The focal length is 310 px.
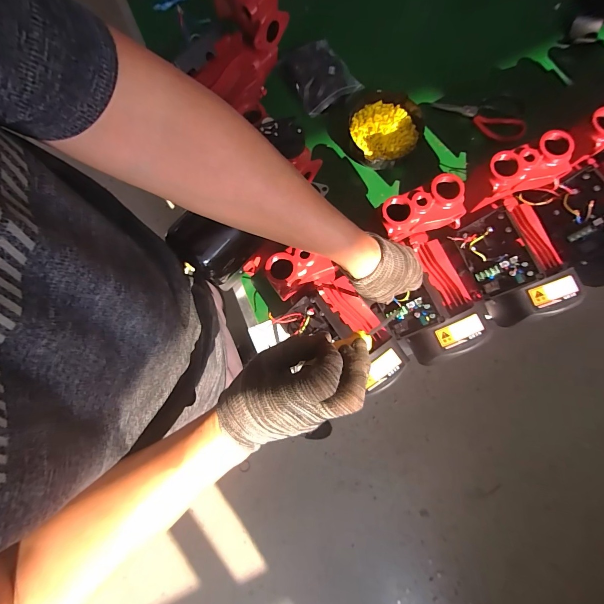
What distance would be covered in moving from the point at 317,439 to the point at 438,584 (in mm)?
660

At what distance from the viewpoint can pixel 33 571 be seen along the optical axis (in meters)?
0.25

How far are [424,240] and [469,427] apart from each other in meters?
1.05

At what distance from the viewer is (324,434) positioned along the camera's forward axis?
4.023 feet

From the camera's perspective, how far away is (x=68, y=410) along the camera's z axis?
23.1 centimetres

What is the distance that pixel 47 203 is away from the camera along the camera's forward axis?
0.642ft

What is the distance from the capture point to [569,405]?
1190mm

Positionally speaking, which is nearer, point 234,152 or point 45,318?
point 45,318

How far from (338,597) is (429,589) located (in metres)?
0.33

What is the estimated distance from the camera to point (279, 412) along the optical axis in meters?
0.26

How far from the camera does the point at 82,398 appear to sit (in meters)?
0.24

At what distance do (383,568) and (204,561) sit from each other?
65.8cm

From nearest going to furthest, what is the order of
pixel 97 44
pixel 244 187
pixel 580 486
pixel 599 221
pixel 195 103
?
pixel 97 44 → pixel 195 103 → pixel 244 187 → pixel 599 221 → pixel 580 486

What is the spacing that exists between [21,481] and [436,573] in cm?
146.1

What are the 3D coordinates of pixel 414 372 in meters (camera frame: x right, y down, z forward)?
(0.458, 0.289, 1.271)

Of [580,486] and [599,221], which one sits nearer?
[599,221]

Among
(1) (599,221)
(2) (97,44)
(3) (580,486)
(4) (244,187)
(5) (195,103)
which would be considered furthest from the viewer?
(3) (580,486)

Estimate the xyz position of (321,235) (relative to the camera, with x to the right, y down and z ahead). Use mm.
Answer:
(20, -67, 315)

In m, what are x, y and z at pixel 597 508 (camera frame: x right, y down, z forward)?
(1.088, 0.762, 1.145)

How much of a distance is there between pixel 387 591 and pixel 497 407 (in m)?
0.79

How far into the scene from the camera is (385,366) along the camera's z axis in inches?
17.67

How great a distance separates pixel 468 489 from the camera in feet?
3.88

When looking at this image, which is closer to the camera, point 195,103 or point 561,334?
point 195,103
